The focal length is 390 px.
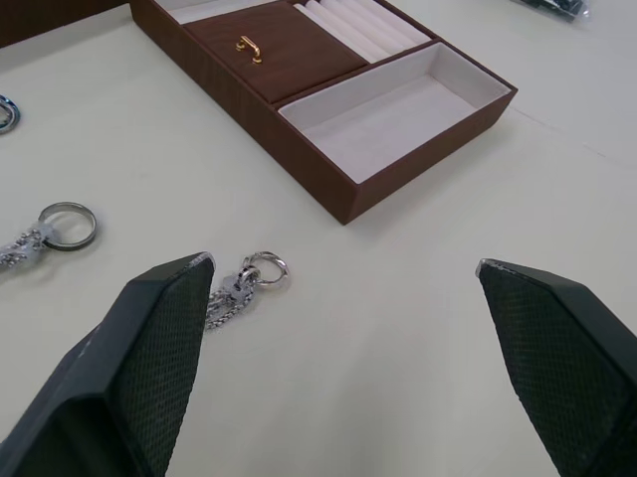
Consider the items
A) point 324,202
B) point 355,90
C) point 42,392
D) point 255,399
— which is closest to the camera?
point 42,392

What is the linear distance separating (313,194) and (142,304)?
0.449ft

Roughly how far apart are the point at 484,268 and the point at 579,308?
2.9cm

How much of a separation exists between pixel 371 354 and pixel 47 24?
27.1 centimetres

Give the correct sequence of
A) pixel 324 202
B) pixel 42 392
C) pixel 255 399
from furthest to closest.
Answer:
pixel 324 202
pixel 255 399
pixel 42 392

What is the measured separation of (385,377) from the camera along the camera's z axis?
0.495 ft

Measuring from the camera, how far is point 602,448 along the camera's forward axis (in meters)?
0.061

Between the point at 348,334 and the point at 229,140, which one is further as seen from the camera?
the point at 229,140

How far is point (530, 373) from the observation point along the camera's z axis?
8.0cm

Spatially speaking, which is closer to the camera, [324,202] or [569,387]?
[569,387]

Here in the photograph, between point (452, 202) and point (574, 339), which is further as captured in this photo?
point (452, 202)

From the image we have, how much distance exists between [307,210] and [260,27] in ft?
0.397

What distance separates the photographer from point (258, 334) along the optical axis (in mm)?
154

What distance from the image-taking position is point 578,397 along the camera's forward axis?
0.066 meters

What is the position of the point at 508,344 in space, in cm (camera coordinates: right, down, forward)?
(4.5, 2.5, 9.0)

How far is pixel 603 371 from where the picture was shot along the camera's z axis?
60 millimetres

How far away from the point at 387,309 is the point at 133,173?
0.449ft

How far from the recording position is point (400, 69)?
0.250m

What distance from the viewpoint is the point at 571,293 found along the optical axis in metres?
0.072

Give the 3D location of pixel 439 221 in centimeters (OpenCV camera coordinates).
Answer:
(6.5, -0.8, 20.6)

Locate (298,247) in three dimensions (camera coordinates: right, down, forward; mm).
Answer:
(-9, 5, 181)

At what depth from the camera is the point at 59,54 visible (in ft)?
0.751

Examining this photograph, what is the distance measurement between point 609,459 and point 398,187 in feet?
0.540
